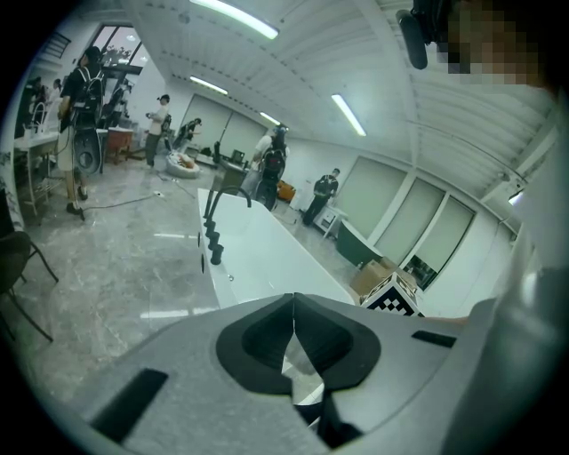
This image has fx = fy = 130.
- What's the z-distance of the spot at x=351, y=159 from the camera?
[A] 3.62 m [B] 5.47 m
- A
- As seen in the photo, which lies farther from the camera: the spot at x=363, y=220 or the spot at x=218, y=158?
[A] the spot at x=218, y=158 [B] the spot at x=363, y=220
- A
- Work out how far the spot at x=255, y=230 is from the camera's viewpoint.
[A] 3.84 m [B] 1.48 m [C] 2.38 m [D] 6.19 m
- B
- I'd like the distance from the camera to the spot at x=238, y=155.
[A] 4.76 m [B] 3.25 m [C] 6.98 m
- A
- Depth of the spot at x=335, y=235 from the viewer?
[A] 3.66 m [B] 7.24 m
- A
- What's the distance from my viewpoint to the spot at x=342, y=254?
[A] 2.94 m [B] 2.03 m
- A
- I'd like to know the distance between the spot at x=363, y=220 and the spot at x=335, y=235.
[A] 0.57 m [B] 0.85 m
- B
